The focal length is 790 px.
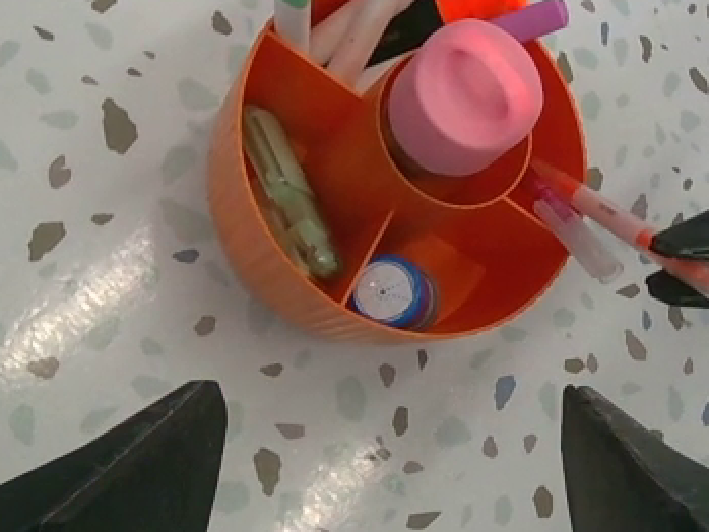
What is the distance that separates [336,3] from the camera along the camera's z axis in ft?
1.041

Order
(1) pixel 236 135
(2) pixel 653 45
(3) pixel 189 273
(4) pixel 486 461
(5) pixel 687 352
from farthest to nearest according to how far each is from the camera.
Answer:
1. (2) pixel 653 45
2. (5) pixel 687 352
3. (4) pixel 486 461
4. (3) pixel 189 273
5. (1) pixel 236 135

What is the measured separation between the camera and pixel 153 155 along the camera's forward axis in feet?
1.183

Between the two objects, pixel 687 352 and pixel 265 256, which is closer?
pixel 265 256

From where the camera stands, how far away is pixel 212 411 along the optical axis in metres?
0.142

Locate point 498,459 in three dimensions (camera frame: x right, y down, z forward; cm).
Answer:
(7.3, 9.8, 39.5)

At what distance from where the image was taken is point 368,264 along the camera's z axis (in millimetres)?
296

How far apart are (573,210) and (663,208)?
18.6cm

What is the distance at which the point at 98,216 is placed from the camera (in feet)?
1.136

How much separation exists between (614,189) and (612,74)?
0.077 meters

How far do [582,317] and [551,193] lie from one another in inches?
5.20

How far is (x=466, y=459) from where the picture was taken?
388 mm

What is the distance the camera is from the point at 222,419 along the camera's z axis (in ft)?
0.496

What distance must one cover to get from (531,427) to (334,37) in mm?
219

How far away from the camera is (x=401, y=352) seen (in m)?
0.387

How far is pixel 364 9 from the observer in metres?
0.300

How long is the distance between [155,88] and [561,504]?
0.940 ft

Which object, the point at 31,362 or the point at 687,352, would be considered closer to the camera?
the point at 31,362

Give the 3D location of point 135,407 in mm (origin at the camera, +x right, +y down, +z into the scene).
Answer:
(-90, 58, 336)

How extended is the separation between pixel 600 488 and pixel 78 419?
26.1cm

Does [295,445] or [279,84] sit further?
[295,445]

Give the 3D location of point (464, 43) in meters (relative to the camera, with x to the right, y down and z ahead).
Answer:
(0.032, -0.065, 0.229)

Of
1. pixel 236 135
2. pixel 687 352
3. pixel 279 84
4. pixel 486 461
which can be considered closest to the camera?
pixel 236 135
